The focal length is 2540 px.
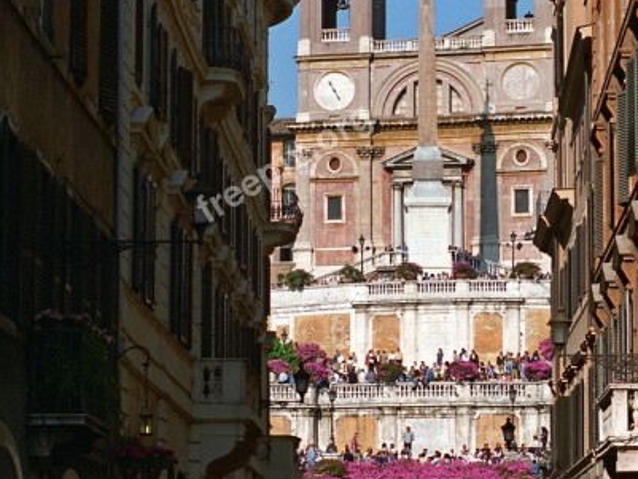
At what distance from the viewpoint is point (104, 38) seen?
29.3 m

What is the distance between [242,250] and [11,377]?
76.2ft

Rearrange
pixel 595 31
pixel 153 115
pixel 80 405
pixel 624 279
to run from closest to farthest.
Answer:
pixel 80 405 < pixel 153 115 < pixel 624 279 < pixel 595 31

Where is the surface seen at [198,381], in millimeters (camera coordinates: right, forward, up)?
(-1843, 38777, -2159)

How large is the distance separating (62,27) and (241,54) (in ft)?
49.5

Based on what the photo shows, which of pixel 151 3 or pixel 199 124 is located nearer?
pixel 151 3

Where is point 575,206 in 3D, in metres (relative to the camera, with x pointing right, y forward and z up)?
(5.34, 52.94, 0.70)

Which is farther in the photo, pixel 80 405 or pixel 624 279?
pixel 624 279

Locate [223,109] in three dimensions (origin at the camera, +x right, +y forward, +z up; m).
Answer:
(-1.53, 40.74, 2.09)

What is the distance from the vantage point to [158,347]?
111ft

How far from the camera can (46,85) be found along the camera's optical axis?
25968 millimetres

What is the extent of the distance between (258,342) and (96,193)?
929 inches

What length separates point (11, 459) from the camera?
24.3m

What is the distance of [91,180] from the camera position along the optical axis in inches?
1135

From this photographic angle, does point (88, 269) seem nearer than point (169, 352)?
Yes

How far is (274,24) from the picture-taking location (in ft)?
188

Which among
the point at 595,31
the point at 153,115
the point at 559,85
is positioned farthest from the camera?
the point at 559,85

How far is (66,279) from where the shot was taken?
26.8 meters

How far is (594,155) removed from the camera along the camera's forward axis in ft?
148

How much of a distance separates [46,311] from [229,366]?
529 inches

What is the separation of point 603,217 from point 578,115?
417 inches

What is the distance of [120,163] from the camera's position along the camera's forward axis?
1206 inches

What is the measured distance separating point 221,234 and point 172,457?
495 inches
